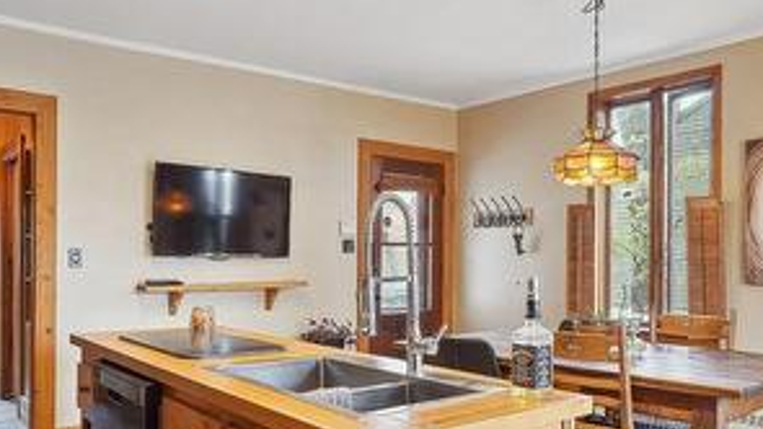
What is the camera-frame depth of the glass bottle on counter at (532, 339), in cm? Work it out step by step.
Edge pixels: (532, 276), (532, 388)
True span parallel to the image plane: about 27.8 cm
Apparent span = 388 - 276 = 112 px
Focal length: about 670 px
Distance = focal length * true span / apparent span = 670 * 27.8 / 112 = 166.3 cm
